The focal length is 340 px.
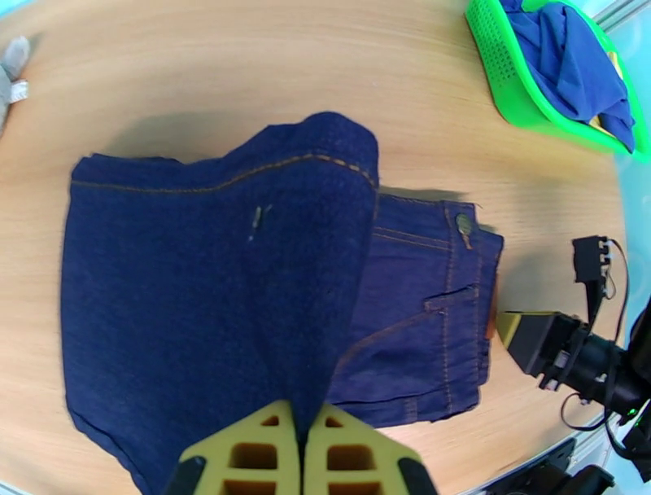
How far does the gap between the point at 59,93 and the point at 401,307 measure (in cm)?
42.2

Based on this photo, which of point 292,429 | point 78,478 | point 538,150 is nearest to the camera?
point 292,429

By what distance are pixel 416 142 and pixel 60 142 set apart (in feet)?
1.199

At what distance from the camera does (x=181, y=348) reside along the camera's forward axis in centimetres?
25.3

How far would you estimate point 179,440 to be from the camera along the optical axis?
0.245 metres

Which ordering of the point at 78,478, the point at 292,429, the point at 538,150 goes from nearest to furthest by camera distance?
the point at 292,429 < the point at 78,478 < the point at 538,150

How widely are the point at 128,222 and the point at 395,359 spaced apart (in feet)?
0.850

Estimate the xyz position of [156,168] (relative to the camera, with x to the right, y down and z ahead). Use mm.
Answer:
(-124, -68, 259)

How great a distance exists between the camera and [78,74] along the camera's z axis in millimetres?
271

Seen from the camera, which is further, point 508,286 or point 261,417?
point 508,286

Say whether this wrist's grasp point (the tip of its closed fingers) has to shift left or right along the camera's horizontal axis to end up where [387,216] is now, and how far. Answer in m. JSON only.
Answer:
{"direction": "right", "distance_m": 0.067}

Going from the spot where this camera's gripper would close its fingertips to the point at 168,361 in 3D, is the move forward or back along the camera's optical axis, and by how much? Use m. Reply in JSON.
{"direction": "forward", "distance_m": 0.162}

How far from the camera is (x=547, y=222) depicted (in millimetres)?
337

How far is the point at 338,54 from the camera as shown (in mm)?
311

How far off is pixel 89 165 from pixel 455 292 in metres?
0.358

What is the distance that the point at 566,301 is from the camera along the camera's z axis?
1.104ft

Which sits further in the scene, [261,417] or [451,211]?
[451,211]

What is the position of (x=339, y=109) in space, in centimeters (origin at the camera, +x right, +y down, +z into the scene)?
(3.2, -13.5, 30.6)

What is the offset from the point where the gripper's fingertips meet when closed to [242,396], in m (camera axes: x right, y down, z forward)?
(-0.052, 0.067, 0.159)

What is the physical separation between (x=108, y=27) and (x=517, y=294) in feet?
1.853

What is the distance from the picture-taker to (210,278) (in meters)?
0.257

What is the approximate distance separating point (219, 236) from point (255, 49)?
19.9 centimetres

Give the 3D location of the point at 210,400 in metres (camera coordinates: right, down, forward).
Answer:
(-0.077, 0.122, 0.250)

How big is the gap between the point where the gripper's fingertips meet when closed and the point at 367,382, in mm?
205

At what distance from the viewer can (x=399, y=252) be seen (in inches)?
11.39

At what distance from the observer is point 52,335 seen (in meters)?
0.254

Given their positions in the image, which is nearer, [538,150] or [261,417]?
[261,417]
